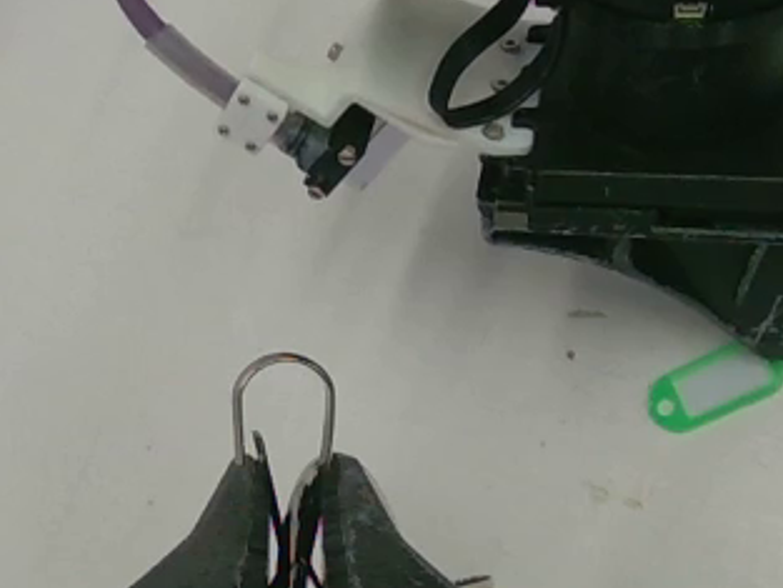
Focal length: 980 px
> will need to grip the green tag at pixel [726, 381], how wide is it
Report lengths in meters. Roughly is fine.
0.02 meters.
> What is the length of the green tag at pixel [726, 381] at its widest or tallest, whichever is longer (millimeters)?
44 millimeters.
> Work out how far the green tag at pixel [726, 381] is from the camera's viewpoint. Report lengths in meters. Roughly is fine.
0.34 meters.
